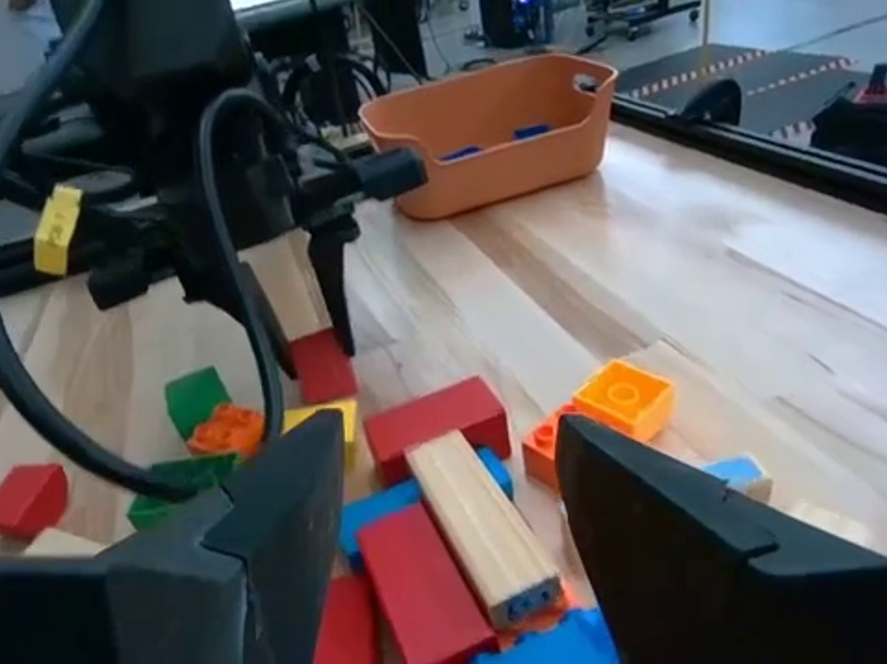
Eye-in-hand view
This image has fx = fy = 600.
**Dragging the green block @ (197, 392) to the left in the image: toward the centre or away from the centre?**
Away from the centre.

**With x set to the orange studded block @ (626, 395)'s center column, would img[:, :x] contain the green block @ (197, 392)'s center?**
Yes.

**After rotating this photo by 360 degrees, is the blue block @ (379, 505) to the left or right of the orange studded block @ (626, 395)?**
Left.

